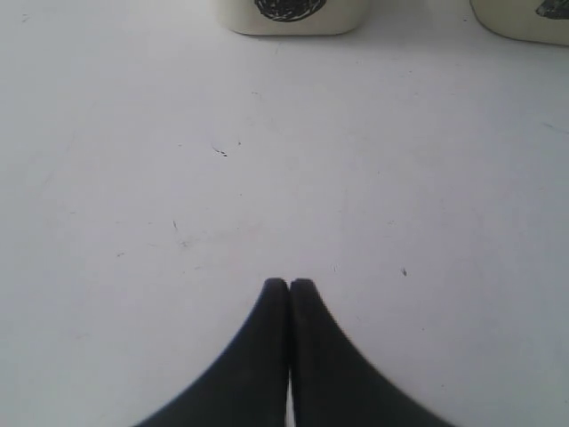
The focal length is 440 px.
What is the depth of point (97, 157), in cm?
29.9
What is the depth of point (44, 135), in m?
0.310
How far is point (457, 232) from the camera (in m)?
0.277
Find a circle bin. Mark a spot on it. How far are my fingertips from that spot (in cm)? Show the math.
Where the fingertips would meet: at (288, 310), depth ≈ 12.0 cm
Circle bin: at (247, 17), depth ≈ 40.9 cm
Ahead = object depth - fingertip depth = 40.9 - 12.0 = 28.9 cm
Right of the fingertips ≈ -3.4 cm
Down from the fingertips ≈ -19.6 cm
Distance = √(ahead² + right² + down²) = √(28.9² + (-3.4)² + (-19.6)²) = 35.1 cm
